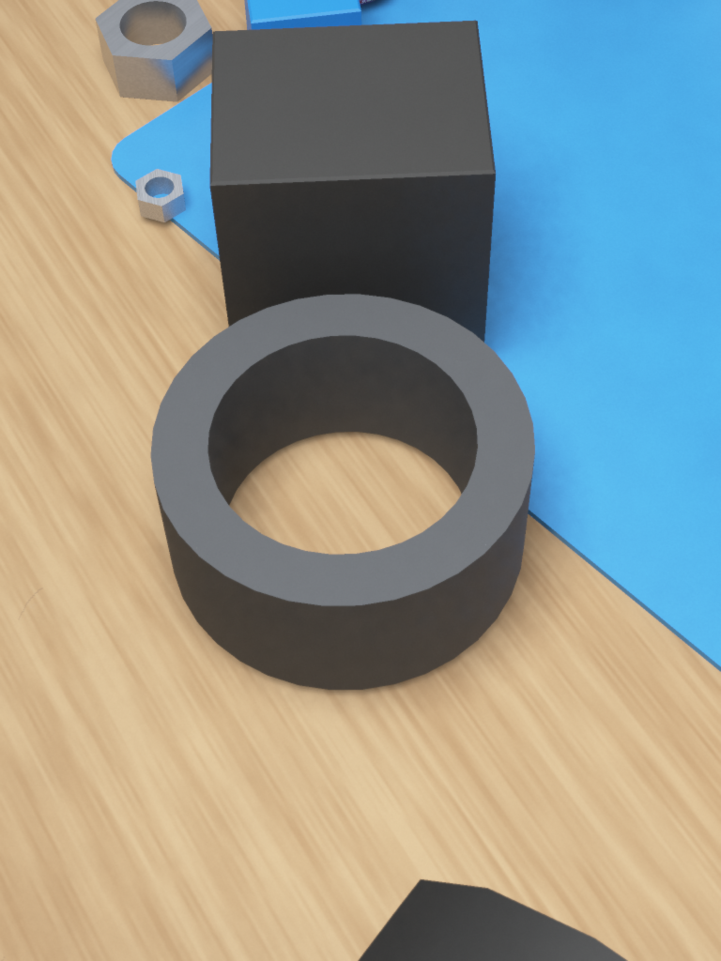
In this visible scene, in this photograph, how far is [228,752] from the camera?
45.9 cm

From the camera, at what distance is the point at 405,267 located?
0.494m

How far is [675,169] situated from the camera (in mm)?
582

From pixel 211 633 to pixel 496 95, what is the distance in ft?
0.813

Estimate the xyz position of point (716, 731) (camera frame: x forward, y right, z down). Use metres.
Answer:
(0.460, 0.101, 0.071)

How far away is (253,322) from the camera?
0.482m

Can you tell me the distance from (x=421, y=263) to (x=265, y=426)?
69 mm

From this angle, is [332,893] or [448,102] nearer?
[332,893]

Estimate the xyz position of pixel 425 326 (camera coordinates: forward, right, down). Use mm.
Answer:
(480, 19, -46)

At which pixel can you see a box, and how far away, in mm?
[353, 166], 464 mm

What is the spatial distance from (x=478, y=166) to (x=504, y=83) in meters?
0.159

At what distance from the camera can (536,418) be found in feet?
1.706

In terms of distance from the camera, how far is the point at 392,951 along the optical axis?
274 mm

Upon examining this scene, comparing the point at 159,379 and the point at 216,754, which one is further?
the point at 159,379

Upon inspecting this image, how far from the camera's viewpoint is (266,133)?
47.2 centimetres

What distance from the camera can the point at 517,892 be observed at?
0.434 m

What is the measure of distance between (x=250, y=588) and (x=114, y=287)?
6.63 inches

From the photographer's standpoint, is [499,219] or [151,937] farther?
[499,219]
